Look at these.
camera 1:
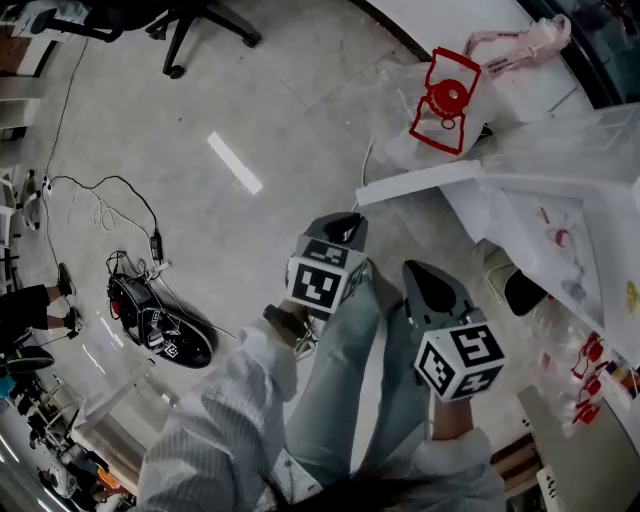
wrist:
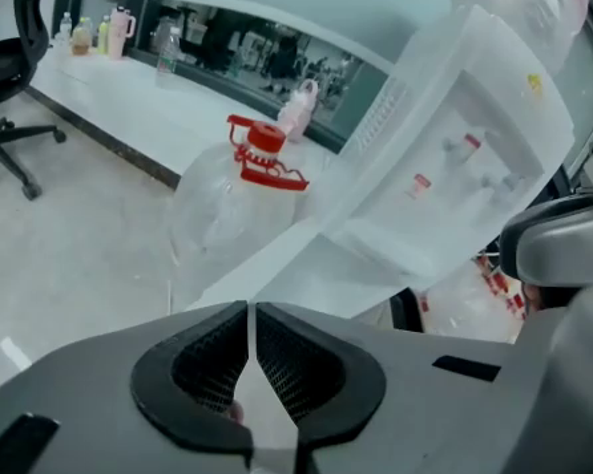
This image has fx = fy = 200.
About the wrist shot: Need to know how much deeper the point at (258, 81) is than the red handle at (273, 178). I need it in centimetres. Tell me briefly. 51.5 cm behind.
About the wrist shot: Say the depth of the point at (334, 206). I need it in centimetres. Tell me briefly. 35.9 cm from the camera.
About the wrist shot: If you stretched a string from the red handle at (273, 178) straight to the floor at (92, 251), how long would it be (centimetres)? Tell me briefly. It's about 62.6 cm.
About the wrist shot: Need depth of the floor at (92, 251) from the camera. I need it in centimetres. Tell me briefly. Roughly 42.5 cm from the viewpoint.
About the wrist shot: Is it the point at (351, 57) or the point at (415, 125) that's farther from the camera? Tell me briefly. The point at (351, 57) lies farther out.
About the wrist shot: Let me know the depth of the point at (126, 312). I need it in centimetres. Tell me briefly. The depth is 41.6 cm.
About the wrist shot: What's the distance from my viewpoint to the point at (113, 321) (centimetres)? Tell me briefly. Maybe 38.3 cm.
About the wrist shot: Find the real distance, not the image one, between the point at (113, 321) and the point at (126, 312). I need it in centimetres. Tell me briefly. ~4.4 cm
